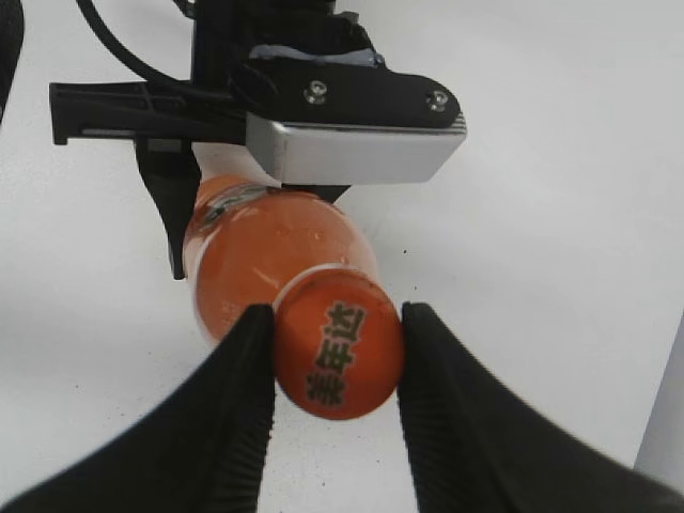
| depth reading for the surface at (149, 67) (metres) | 0.20 |
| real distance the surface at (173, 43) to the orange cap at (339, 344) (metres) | 0.27 |
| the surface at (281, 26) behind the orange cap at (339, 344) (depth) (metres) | 0.08 |
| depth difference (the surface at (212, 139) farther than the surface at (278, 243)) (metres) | 0.07 |
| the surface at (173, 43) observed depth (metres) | 0.31 |
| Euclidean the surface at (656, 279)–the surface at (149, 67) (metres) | 0.46 |
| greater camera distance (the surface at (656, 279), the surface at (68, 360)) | surface at (656, 279) |
